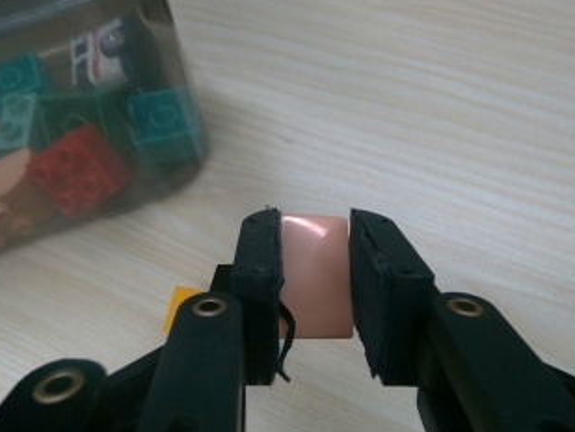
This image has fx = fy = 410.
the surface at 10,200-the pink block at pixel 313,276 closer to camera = pink block at pixel 313,276
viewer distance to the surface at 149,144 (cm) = 19.1
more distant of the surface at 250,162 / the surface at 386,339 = surface at 250,162
